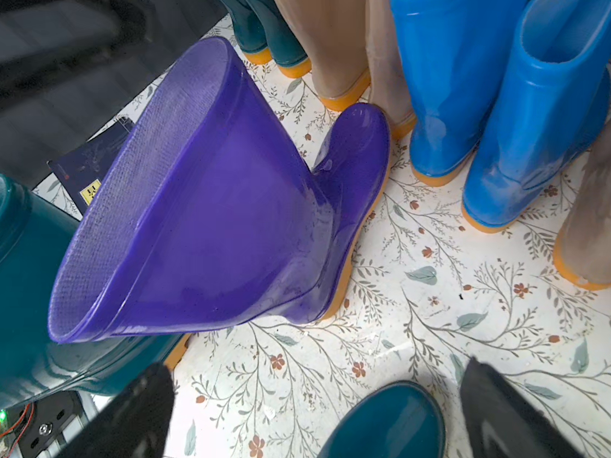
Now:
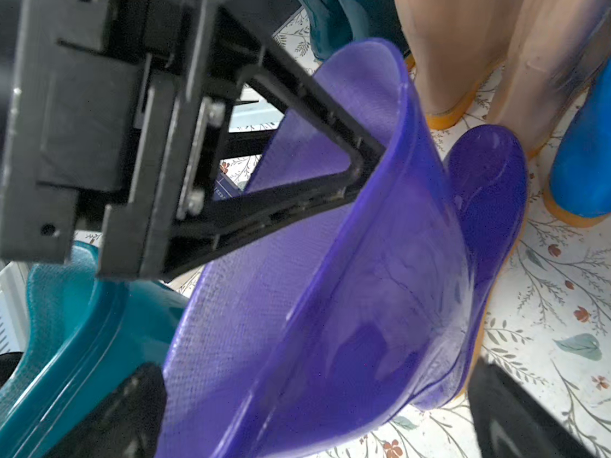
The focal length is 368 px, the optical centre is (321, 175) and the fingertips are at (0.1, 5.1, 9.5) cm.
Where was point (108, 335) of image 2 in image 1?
[13, 239]
